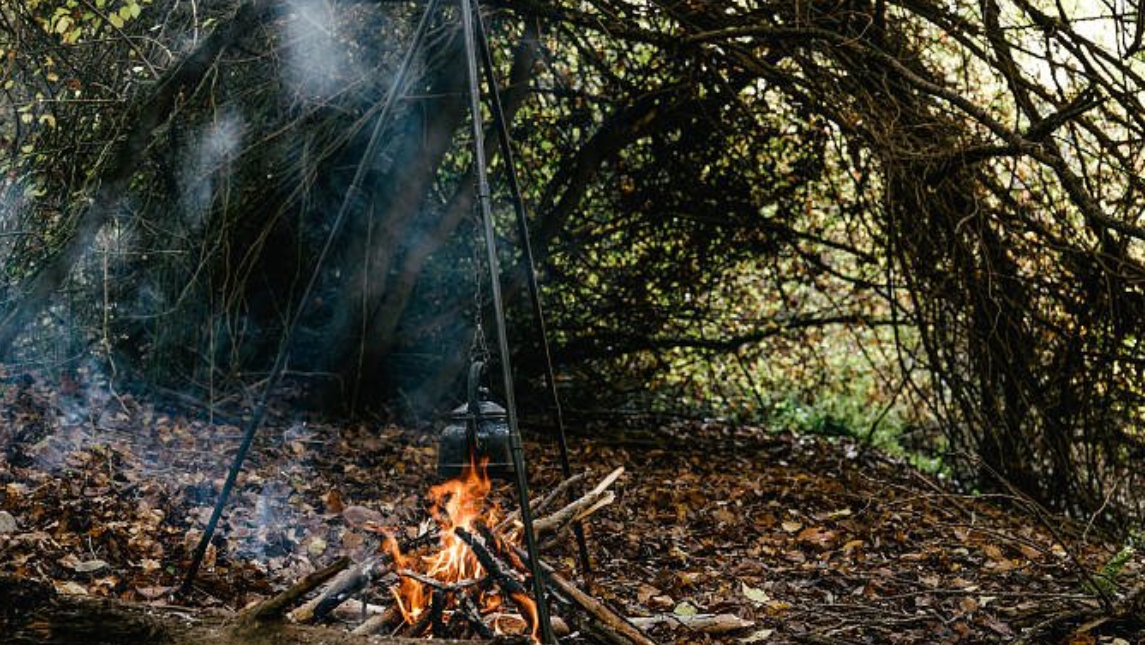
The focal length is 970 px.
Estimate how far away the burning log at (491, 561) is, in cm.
372.8
